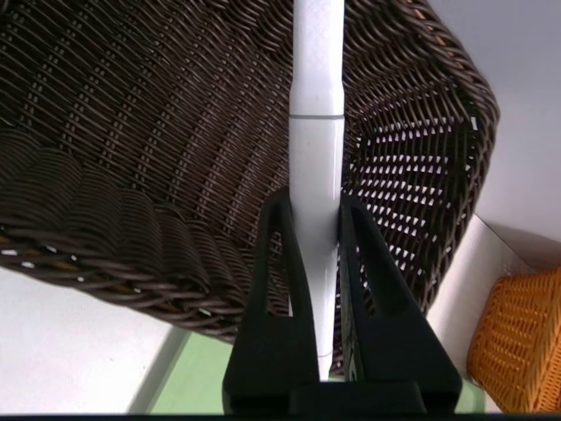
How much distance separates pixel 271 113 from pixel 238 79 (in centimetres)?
3.2

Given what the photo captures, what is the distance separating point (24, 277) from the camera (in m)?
0.211

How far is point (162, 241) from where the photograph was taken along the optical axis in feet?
0.596

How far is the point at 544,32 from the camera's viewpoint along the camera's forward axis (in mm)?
191

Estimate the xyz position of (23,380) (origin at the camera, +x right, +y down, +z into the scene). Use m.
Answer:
(-0.147, 0.097, 0.213)

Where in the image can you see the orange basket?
(558, 345)

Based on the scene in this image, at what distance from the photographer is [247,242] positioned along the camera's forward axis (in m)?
0.261

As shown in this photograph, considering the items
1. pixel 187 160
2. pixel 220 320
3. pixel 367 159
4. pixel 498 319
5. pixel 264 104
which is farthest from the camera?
pixel 498 319

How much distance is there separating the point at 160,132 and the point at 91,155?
0.135ft

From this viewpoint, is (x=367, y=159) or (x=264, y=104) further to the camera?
(x=367, y=159)

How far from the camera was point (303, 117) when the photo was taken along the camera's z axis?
0.113m

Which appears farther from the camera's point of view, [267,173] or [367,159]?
[367,159]

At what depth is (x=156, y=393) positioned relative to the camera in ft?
0.809

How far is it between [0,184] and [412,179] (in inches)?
9.04

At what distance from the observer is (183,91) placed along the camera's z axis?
23.3 cm

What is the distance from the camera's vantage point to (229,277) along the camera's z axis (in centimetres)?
19.5

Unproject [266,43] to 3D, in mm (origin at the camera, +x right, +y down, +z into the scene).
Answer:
(-9, -113, 255)

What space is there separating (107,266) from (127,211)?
0.057 metres

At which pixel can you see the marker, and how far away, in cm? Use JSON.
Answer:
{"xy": [318, 87], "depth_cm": 11.1}
